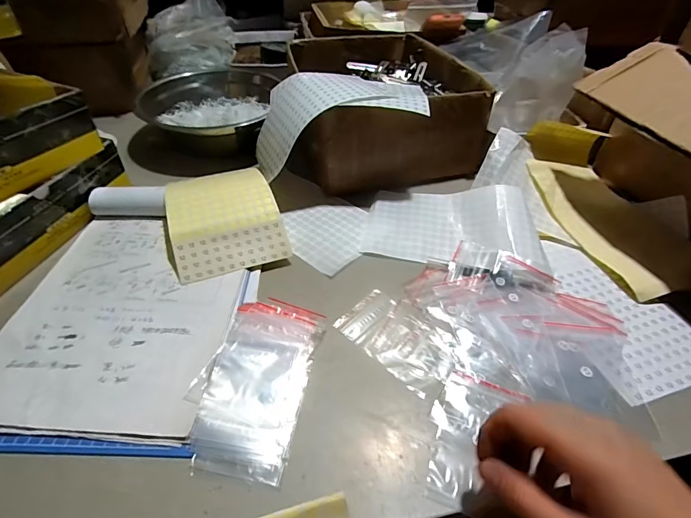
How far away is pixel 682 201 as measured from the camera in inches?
19.16

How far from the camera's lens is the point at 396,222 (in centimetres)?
50.3

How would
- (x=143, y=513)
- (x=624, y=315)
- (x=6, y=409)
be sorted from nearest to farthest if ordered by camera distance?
(x=143, y=513), (x=6, y=409), (x=624, y=315)

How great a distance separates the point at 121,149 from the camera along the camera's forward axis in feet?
2.11

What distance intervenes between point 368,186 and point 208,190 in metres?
0.22

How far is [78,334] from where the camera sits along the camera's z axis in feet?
1.21

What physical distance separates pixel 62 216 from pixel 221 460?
1.144 feet

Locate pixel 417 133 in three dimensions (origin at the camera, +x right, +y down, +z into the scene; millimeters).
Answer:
(97, -170, 526)

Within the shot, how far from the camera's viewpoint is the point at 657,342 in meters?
0.39

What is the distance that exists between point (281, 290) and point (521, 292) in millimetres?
256

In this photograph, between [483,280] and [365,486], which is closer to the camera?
[365,486]

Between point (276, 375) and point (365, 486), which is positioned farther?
point (276, 375)

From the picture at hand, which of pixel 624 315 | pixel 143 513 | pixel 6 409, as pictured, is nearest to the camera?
pixel 143 513

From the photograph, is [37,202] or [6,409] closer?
[6,409]

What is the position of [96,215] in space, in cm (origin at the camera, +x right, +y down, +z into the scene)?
(-31.0, -5.4, 48.4)

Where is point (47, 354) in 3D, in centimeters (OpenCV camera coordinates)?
(-26.7, 8.6, 35.1)

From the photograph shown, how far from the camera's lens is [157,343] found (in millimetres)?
366

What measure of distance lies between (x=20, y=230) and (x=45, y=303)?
0.09m

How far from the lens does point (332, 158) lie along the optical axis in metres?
0.52

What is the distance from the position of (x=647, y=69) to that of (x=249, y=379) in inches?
21.70

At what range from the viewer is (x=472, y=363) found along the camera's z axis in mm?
366

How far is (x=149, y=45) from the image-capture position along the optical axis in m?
0.77

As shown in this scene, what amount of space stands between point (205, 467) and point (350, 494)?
0.356 feet
